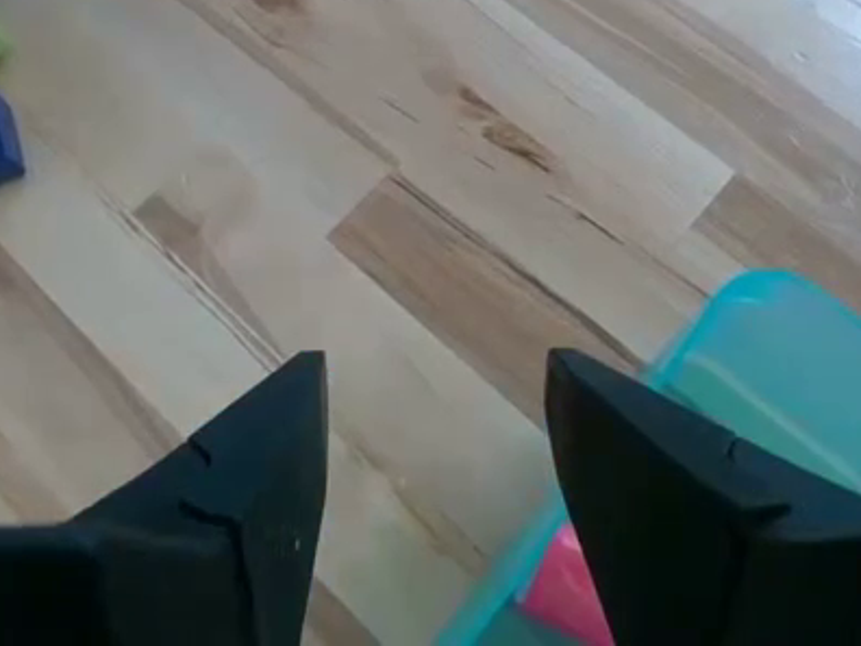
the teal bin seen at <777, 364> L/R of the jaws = Right
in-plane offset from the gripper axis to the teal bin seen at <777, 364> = Right 0.131 meters, then down 0.071 meters
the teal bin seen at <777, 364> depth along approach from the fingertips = 0.130 meters
